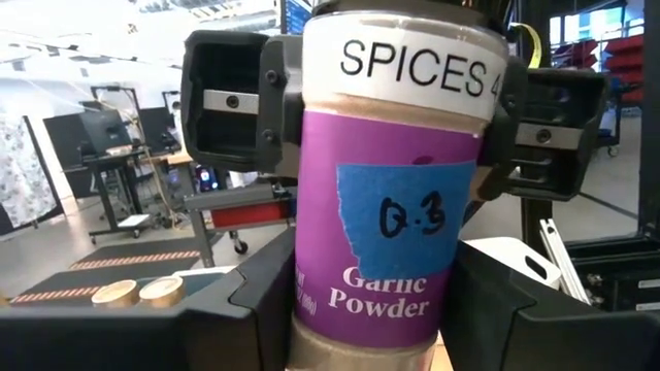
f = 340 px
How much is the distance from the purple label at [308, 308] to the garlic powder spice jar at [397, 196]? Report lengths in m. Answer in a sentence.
It's about 0.03m.
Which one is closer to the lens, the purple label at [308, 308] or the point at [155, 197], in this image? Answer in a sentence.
The purple label at [308, 308] is nearer the lens.
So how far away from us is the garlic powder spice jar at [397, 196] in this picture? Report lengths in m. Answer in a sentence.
It's about 0.07m away.
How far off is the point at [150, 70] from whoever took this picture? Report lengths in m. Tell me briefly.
Depth: 4.44m.
